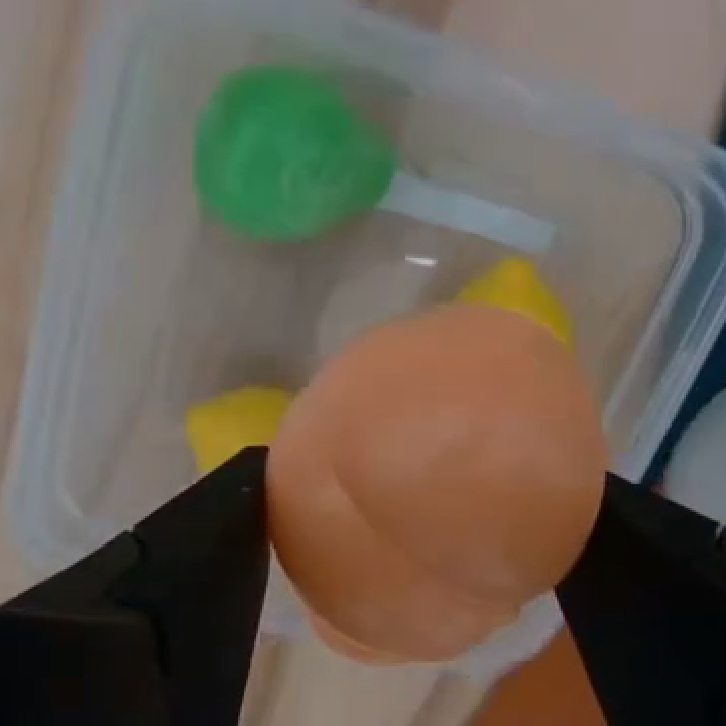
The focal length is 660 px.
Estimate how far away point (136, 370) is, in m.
0.237
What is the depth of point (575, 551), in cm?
8.5
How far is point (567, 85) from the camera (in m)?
0.213
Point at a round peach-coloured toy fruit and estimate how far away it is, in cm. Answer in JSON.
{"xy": [436, 452], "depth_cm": 8.1}
